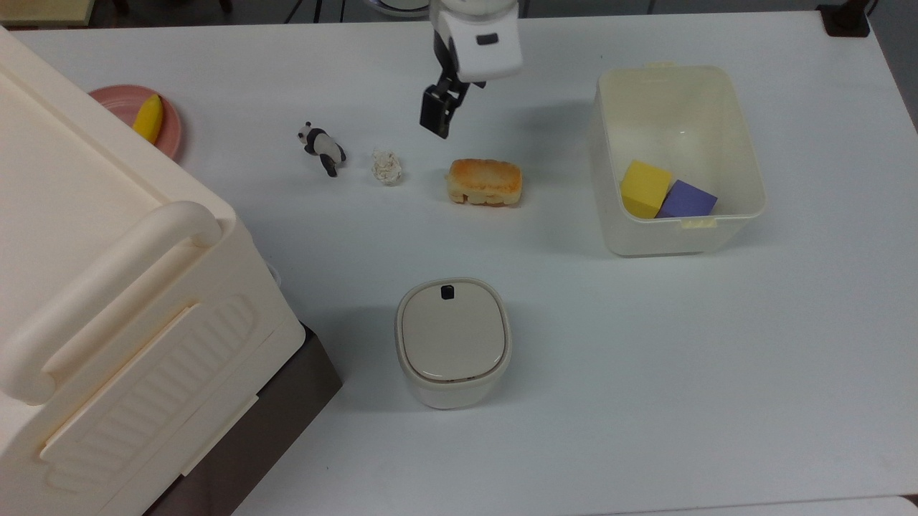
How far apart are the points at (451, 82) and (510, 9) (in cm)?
12.0
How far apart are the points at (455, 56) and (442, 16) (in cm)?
4.0
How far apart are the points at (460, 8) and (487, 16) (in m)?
0.027
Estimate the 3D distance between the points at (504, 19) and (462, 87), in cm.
12.9
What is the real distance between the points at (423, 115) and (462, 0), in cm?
16.8
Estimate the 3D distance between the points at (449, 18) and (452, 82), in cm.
10.7
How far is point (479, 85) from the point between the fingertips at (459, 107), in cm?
4.3
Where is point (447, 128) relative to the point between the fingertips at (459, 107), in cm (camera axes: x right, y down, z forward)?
-1.5, 3.5, -3.9
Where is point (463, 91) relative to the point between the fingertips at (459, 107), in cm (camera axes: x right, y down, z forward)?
0.5, 0.1, -8.5
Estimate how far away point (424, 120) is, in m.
0.750
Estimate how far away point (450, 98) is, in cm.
75.2
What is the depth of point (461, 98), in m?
0.743
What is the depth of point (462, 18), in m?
0.613
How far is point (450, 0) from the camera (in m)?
0.602
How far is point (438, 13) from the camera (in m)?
0.631
